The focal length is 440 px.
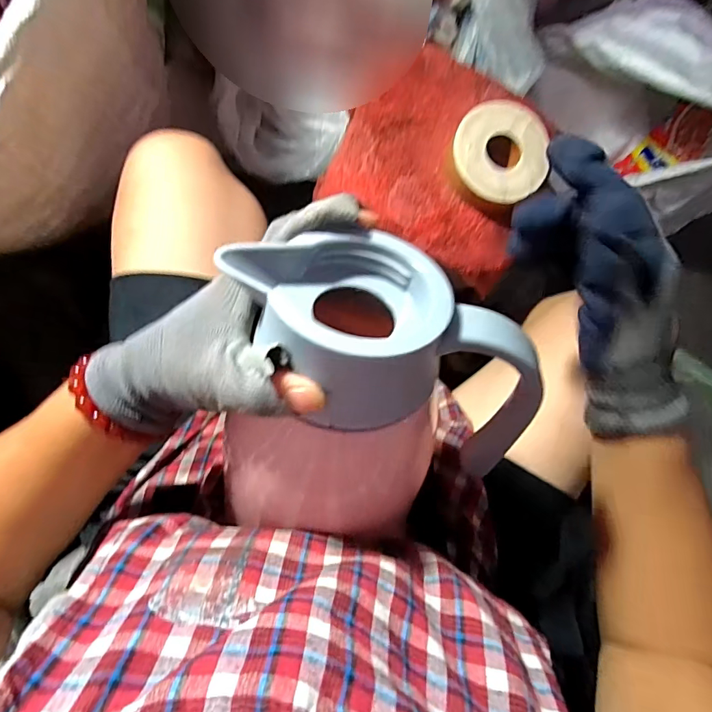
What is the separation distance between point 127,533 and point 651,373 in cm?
31.3

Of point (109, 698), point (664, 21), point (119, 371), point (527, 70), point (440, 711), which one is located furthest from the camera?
point (664, 21)

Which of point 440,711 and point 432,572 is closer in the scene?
point 440,711

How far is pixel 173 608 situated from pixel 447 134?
0.476 m

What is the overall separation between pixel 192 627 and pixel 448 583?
133 millimetres

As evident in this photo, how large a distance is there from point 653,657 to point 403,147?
46.4cm

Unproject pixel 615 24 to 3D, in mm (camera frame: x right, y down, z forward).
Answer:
(420, -536, 718)

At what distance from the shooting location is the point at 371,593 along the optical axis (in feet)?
0.703

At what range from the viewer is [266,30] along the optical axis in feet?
1.892

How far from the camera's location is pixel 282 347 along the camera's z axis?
18.8 cm

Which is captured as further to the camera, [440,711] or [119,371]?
[119,371]

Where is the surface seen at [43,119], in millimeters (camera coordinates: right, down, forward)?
(-275, -207, 390)

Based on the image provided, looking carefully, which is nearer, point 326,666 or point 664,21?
point 326,666

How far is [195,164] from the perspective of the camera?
0.418 m

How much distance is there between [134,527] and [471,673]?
0.191 metres

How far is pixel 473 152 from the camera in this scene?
43.8 centimetres

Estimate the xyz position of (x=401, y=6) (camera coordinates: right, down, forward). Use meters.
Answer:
(0.062, -0.479, 0.609)

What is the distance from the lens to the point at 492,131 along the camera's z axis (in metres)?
0.441

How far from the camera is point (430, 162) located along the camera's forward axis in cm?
46.5

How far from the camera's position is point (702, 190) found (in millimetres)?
702

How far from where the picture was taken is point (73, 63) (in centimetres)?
38.1

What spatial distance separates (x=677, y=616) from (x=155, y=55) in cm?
69.5

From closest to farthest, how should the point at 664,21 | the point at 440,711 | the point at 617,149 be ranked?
the point at 440,711 → the point at 664,21 → the point at 617,149
